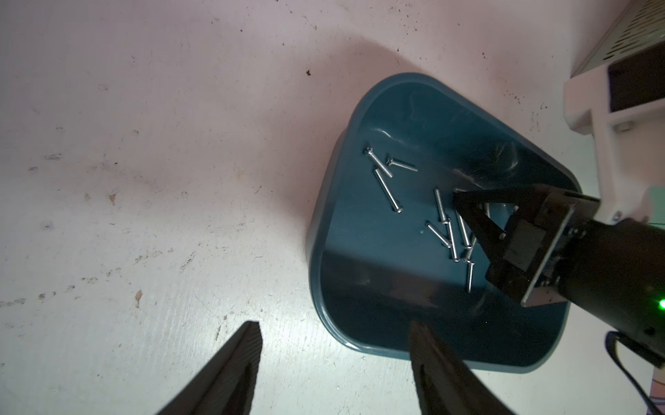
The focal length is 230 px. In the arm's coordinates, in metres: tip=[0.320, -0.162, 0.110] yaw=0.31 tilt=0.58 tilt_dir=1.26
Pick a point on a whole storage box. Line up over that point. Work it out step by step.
Whole storage box: pixel (316, 251)
Where the gripper would land: (311, 303)
Offset right in the picture ≈ 0.002 m
Offset up in the picture ≈ 0.026 m
Picture right, in the arm's axes = (cos(yaw), sin(yaw)) = (cos(0.31), sin(0.31)) = (0.952, 0.305)
Picture up, in the arm's axes = (-sin(yaw), cos(yaw)) = (-0.305, 0.952)
Move = offset right × picture right + offset up × picture up = 0.002 × (0.952, 0.305) + 0.026 × (-0.305, 0.952) = (-0.006, 0.025) m
Goal = tip + move = (0.320, -0.162) + (-0.006, 0.025) = (0.314, -0.137) m
Length of the move = √((-0.006)² + 0.025²) = 0.026 m
Lined up before moving (within 0.02 m)? 0.026 ≥ 0.02, so no
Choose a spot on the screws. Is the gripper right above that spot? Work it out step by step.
Screws: pixel (385, 187)
Where the gripper would land: (311, 303)
Offset right in the picture ≈ 0.083 m
Offset up in the picture ≈ 0.063 m
Picture right, in the arm's axes = (cos(yaw), sin(yaw)) = (cos(0.31), sin(0.31)) = (0.952, 0.305)
Picture up, in the arm's axes = (-sin(yaw), cos(yaw)) = (-0.305, 0.952)
Move = offset right × picture right + offset up × picture up = 0.083 × (0.952, 0.305) + 0.063 × (-0.305, 0.952) = (0.060, 0.085) m
Goal = tip + move = (0.320, -0.162) + (0.060, 0.085) = (0.380, -0.077) m
Length of the move = √(0.060² + 0.085²) = 0.104 m
Lined up (within 0.02 m)? 0.104 ≥ 0.02, so no
